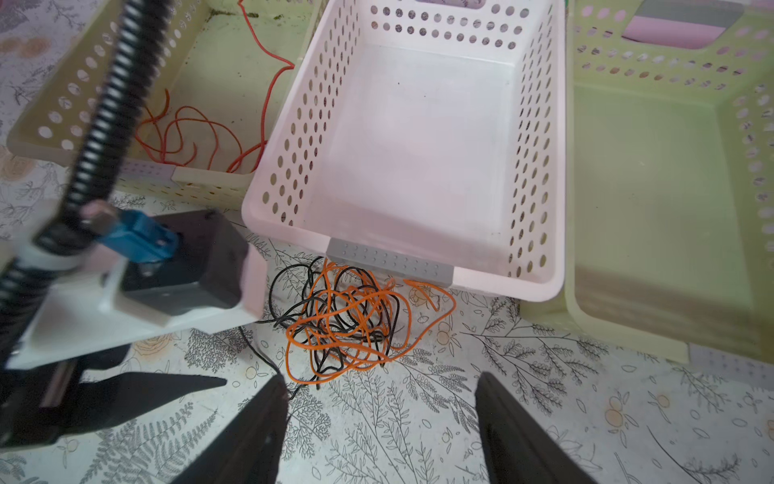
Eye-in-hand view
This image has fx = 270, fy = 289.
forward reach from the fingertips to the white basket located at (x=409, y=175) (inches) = 8.5
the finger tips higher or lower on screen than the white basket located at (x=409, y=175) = lower
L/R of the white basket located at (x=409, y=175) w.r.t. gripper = right
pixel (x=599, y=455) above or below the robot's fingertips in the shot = below
